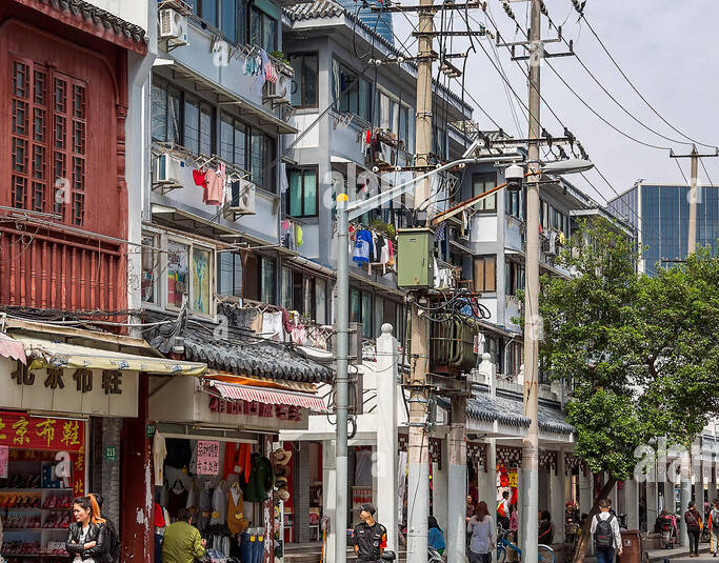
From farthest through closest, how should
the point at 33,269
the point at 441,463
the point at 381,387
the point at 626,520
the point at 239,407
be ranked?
the point at 626,520, the point at 441,463, the point at 381,387, the point at 239,407, the point at 33,269

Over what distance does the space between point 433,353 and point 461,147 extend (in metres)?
28.5

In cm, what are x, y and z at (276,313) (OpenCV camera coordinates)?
(-185, 70, 3331)

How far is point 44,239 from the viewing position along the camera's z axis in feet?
63.4

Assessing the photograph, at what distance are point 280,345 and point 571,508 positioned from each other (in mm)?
19697

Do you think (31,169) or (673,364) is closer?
(31,169)

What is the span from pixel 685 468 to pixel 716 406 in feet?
41.4

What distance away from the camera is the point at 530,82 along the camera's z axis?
1403 inches

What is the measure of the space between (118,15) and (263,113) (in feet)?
46.4

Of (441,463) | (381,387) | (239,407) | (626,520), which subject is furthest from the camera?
(626,520)

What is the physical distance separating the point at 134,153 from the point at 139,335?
2691 mm

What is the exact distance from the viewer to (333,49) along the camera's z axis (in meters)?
41.5

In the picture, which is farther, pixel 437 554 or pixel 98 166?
pixel 437 554

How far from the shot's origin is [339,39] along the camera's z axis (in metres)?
41.6

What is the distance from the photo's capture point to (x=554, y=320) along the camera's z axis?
43.6 m

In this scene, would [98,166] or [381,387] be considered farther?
[381,387]

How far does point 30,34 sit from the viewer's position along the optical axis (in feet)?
64.7

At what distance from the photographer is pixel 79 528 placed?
17695mm

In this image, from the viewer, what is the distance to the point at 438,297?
28.5 m

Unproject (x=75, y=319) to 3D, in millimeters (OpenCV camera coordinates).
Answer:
(-3731, 496, 19730)

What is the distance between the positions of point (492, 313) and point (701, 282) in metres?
13.4

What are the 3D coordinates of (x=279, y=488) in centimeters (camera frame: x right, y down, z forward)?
(-150, 389, 2820)

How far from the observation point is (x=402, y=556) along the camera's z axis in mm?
31188
